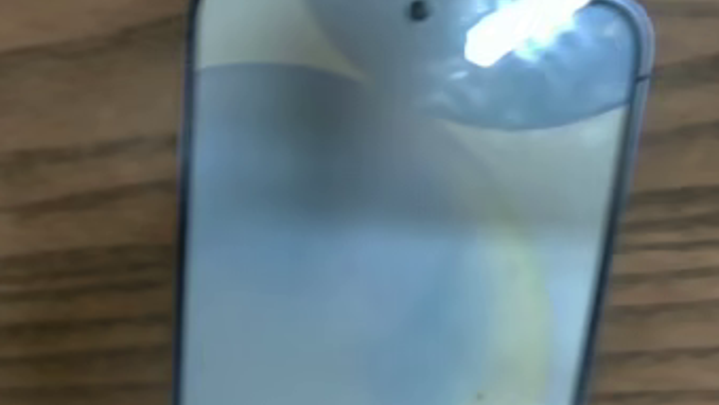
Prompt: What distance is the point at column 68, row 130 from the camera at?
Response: 12.4 centimetres

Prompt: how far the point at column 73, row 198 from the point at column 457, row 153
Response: 7.1 centimetres

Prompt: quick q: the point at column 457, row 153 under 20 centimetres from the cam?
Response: yes

